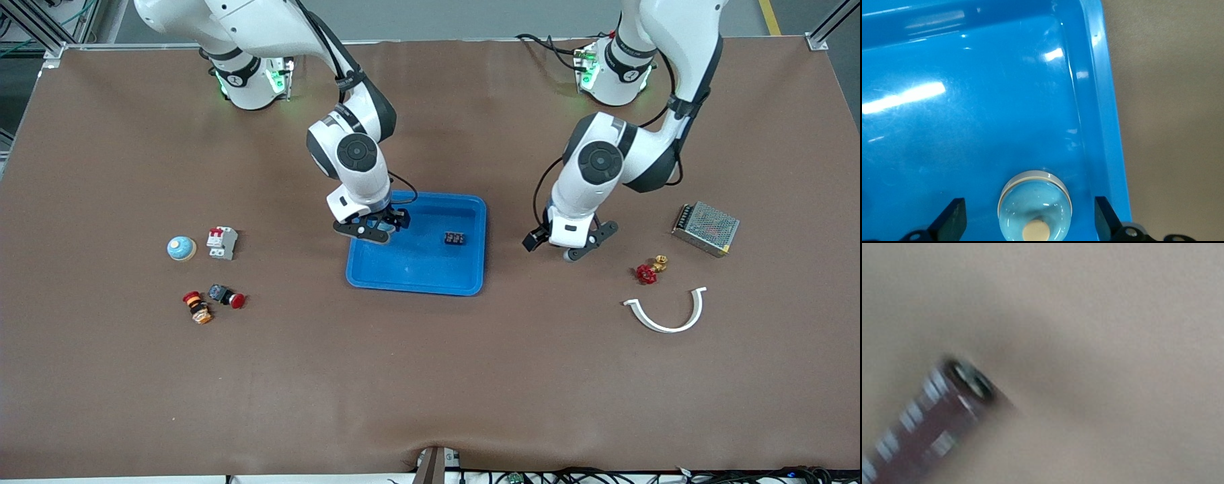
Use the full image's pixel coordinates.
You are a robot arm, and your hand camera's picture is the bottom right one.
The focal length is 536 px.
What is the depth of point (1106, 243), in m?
0.229
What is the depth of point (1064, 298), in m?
0.234
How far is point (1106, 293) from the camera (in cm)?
23.3
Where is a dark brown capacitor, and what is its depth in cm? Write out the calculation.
Location: (924, 430)
Opposite edges: (904, 410), (947, 454)
Apparent size = √((947 − 904)² + (454 − 410)²) = 62 px
Actual size ≈ 2.6 cm
Distance from the camera = focal length × actual size / apparent size = 536 × 2.6 / 62 = 22.5 cm
